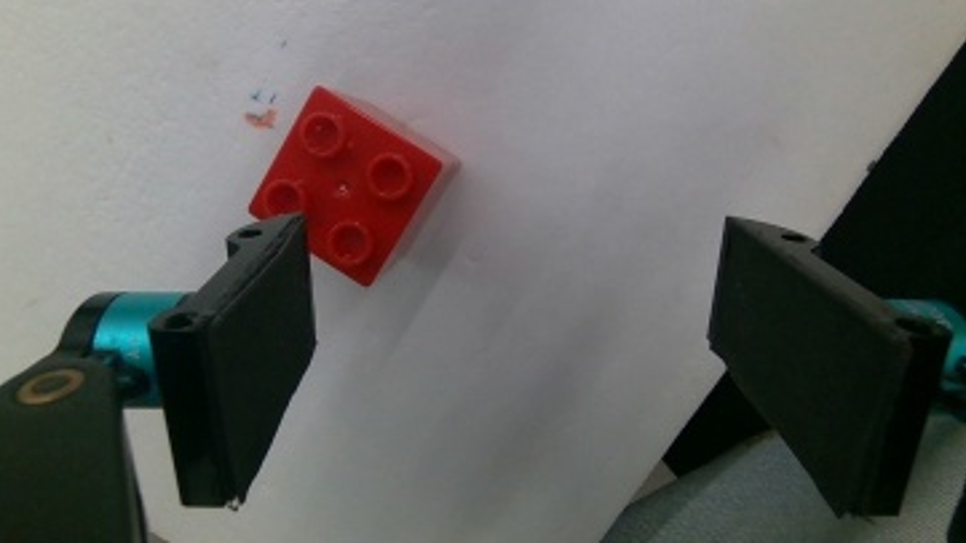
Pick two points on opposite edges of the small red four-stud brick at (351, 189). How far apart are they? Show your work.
True span ~ 3.1 cm
Edge pixels: (281, 144), (407, 225)
Span in the image = sqrt((407 - 281)**2 + (225 - 144)**2) = 150 px
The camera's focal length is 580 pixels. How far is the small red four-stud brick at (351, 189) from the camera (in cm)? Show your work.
Distance from the camera = focal length * true span / span in the image = 580 * 3.1 / 150 = 12.0 cm
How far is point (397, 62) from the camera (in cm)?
15.2
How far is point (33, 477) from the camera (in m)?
0.050
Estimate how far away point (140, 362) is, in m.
0.074
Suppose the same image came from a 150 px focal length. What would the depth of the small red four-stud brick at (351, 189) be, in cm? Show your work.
Distance from the camera = focal length * true span / span in the image = 150 * 3.1 / 150 = 3.1 cm
